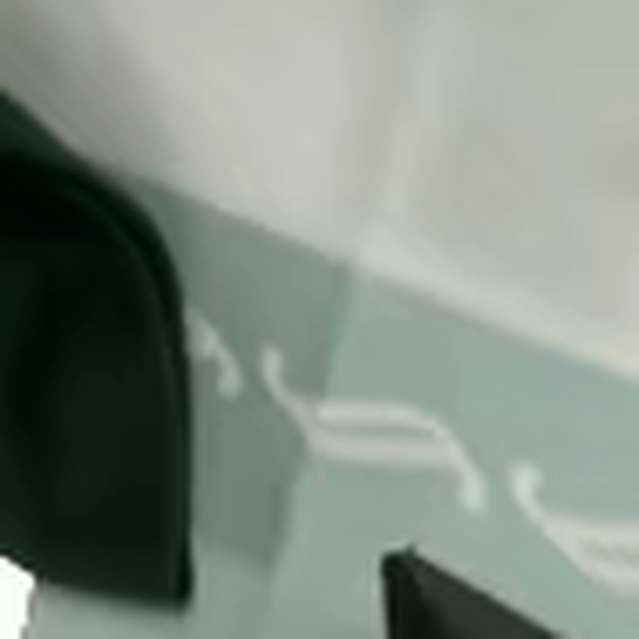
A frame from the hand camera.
How far is the spot at pixel (112,132) from me, looking through this camera? Tell me briefly. I'd estimate 21.4 cm.
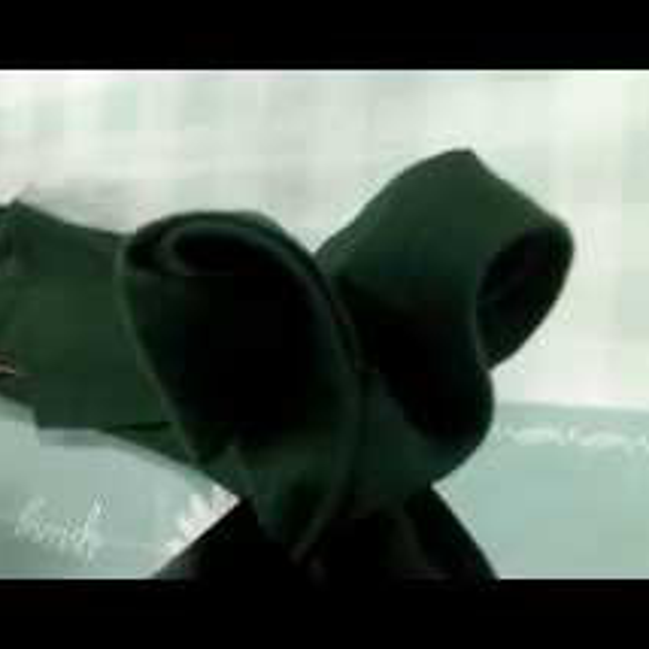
How far is the spot at pixel (556,92) from me, looking through this camera? Tell me briefly. I'd estimate 43.3 cm.
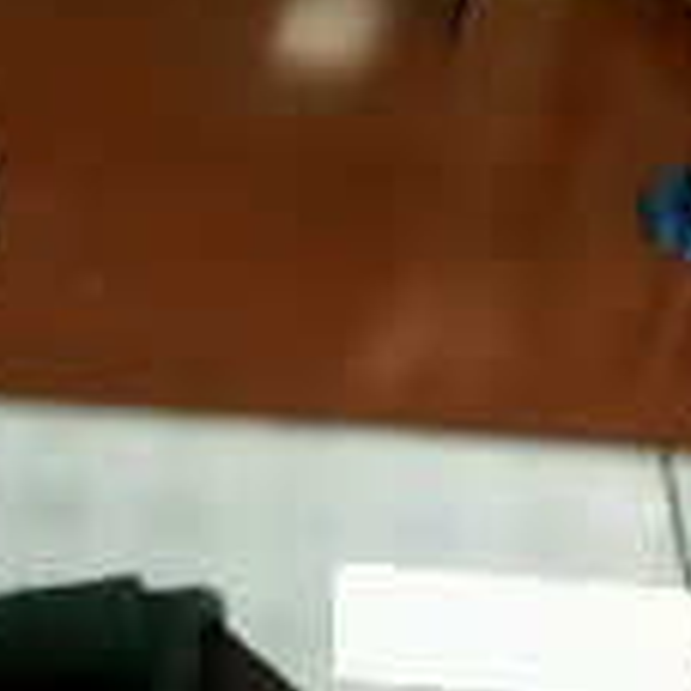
How far is the spot at pixel (584,403) from me, looking through this camera? Tell me briefly. I'd estimate 100.5 cm.
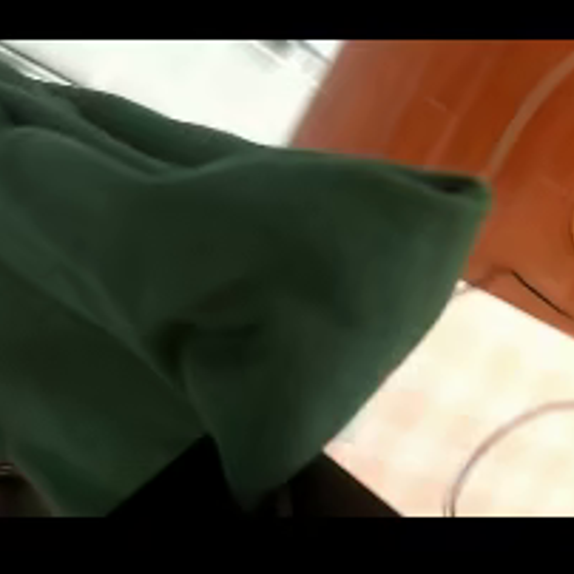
How far is the spot at pixel (399,98) from me, looking through this camera? Tell me briefly. I'd estimate 51.6 cm.
